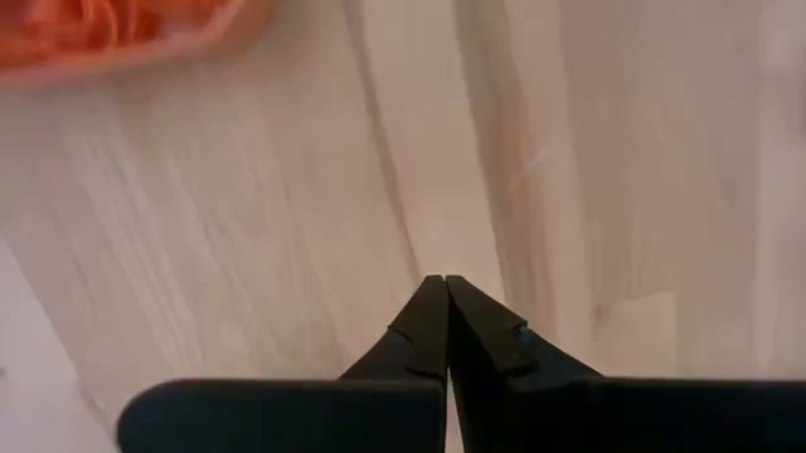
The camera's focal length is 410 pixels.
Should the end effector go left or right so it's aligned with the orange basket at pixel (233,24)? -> left
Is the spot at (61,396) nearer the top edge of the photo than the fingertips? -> no
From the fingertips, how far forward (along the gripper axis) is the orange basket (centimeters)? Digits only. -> 8.4
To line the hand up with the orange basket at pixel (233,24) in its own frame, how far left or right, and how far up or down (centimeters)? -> left by 8.0; up by 7.8
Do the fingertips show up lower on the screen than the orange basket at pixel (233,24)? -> yes
